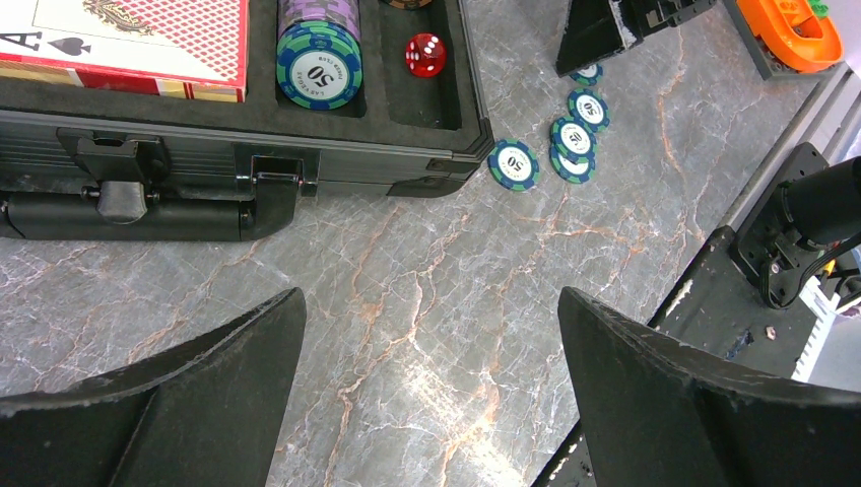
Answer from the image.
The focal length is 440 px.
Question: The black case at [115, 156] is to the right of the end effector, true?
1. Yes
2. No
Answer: 2

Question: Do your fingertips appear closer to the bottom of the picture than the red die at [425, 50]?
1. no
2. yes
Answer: 2

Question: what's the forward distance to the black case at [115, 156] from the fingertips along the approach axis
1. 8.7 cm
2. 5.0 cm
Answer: 2

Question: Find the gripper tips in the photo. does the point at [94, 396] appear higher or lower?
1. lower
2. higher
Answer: 1

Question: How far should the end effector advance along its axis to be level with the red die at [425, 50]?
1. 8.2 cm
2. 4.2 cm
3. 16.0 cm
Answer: 3

